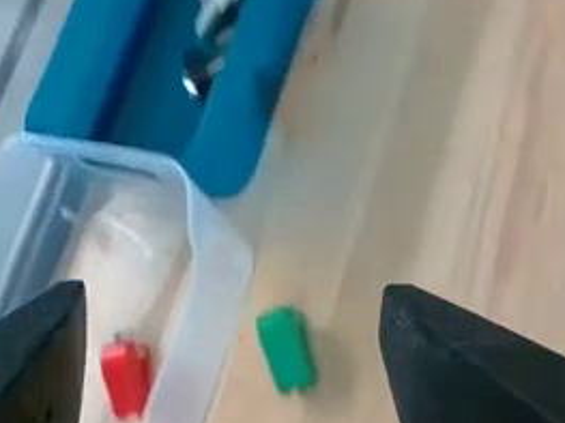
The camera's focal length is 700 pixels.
Input: Quick one: depth of the point at column 288, row 239, in centimetres? Reply in plain English.
Output: I'd say 36.4 cm.
Input: Quick one: depth of the point at column 432, row 69, in centimetres? Reply in plain English.
Output: I'd say 36.5 cm.
Input: Quick one: depth of the point at column 409, row 110, in centimetres? Reply in plain English.
Output: I'd say 36.3 cm.
Input: Quick one: depth of the point at column 419, row 44, in centimetres? Reply in plain English.
Output: I'd say 37.3 cm.
Input: Quick one: depth of the point at column 185, row 65, in centimetres? Reply in plain English.
Output: I'd say 39.0 cm.
Input: Quick one: depth of the point at column 548, row 273, in centimetres? Reply in plain English.
Output: I'd say 30.9 cm.
Input: Could you estimate how far the point at column 310, row 205 is from the camera, in centimetres? Reply in plain English.
Output: 36.6 cm or so.
Input: Work out how far the point at column 409, row 110 is from the point at column 419, row 44. Use centimetres. Reply in plain English.
Output: I get 3.8 cm.
